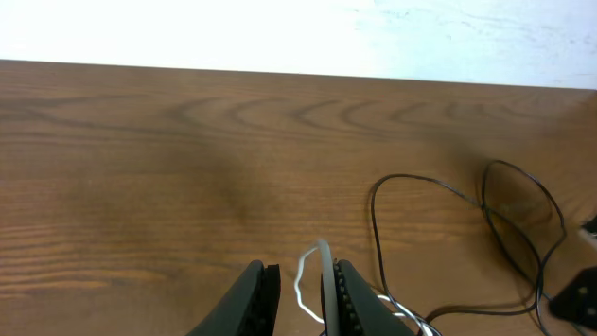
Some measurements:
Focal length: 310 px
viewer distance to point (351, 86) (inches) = 24.0
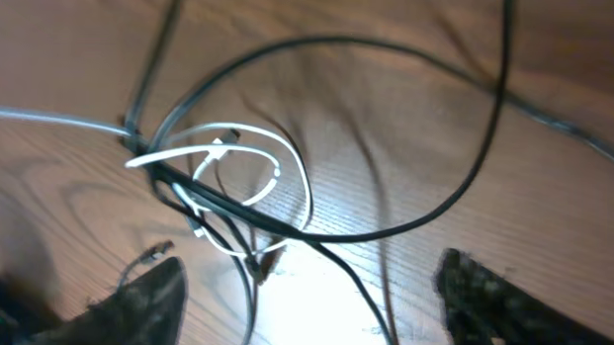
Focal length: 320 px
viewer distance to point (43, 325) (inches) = 2.3
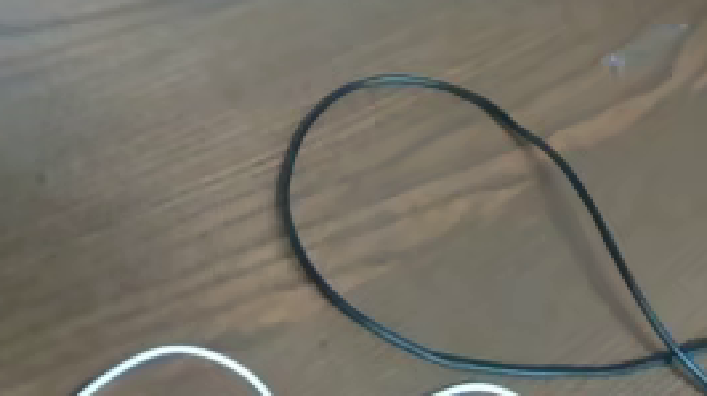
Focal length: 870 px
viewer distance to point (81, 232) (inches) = 17.0
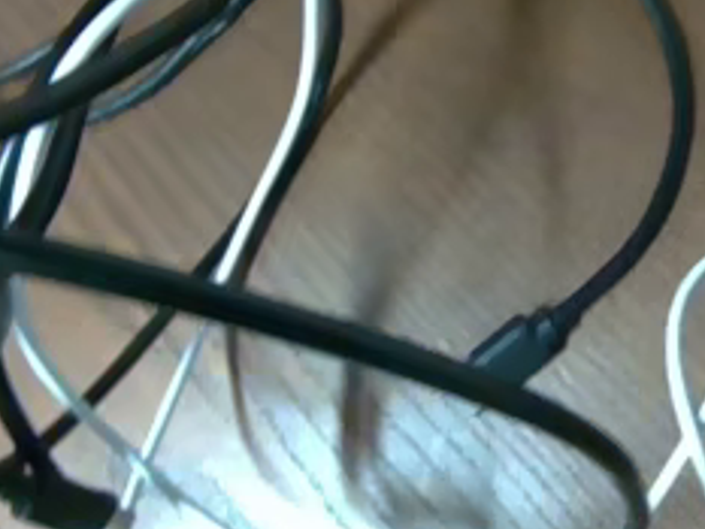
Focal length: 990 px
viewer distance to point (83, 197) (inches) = 12.5
